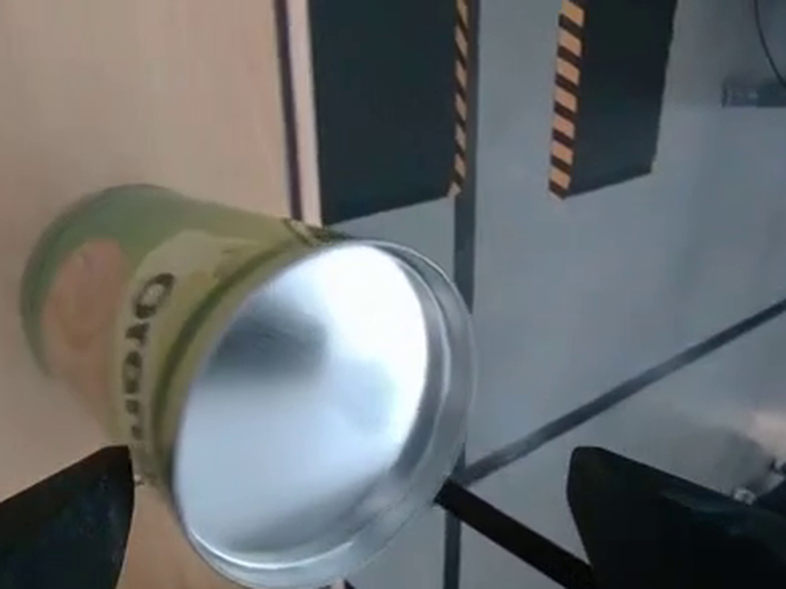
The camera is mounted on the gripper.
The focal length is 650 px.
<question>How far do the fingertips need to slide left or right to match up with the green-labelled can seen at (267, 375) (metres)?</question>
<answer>Left by 0.016 m.</answer>
